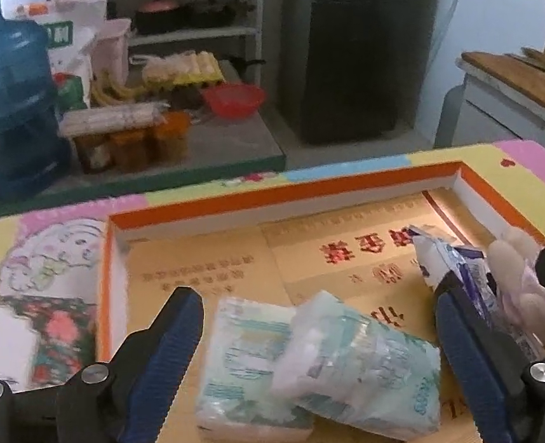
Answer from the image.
Operator: Are the camera and the spot at pixel (94, 183) more than 40 centimetres apart? Write 1 for yes and 0 for no.
Robot: 1
Operator: distance from camera to the purple-and-white pouch? No need to be exact. Not visible? Then just say "absent".
Robot: 21 centimetres
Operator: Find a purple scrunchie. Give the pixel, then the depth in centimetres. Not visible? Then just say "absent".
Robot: absent
Operator: Point to a paler pack. Not visible? Then just say "absent".
Robot: (244, 374)
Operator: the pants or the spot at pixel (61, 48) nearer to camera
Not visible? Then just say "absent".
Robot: absent
